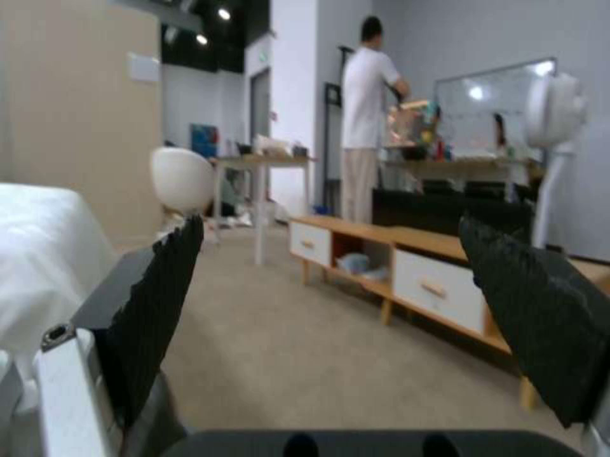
camera depth of pixel column 208, row 386 ... 118 cm
camera depth of pixel column 62, row 45 ... 314 cm
camera depth of pixel column 43, row 133 ... 309 cm
camera depth of pixel column 330, row 120 ... 425 cm
camera depth of pixel column 45, row 174 ... 312 cm
camera depth of pixel column 353, row 421 ... 103 cm
pixel column 443, row 230 camera range ... 170 cm
straight-line distance pixel column 62, row 45 to pixel column 353, row 421 ... 386 cm
